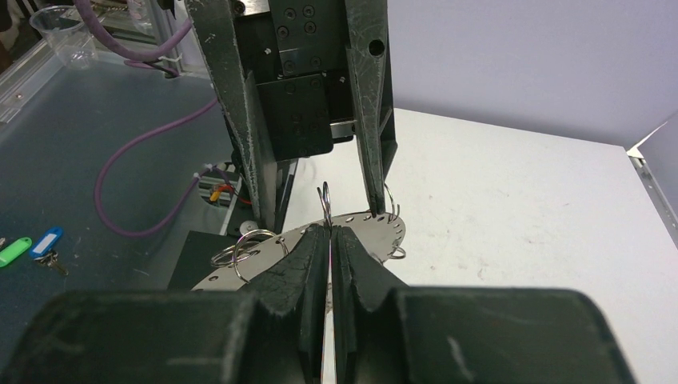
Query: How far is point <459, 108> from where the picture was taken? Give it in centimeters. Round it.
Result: Roughly 76 cm.
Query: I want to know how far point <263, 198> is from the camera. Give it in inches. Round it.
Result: About 6 in.
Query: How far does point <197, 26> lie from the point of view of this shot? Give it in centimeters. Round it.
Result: Its depth is about 16 cm.
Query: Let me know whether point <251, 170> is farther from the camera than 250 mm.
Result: no
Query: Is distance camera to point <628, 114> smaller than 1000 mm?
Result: yes
